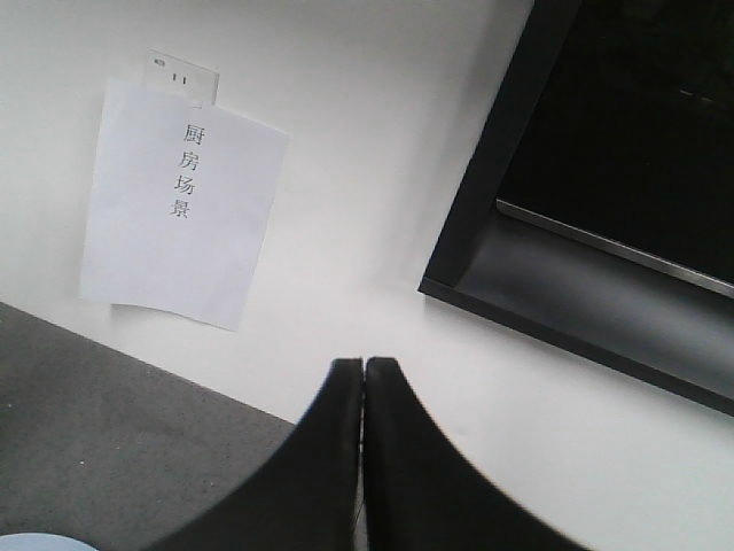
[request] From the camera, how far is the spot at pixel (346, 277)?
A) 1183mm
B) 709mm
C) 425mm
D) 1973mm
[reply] B)
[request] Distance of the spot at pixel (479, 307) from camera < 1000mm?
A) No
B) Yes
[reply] B)
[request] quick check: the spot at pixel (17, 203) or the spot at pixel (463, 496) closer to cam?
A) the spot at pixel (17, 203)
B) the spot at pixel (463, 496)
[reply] B)
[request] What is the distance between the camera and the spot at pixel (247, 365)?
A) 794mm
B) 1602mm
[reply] A)
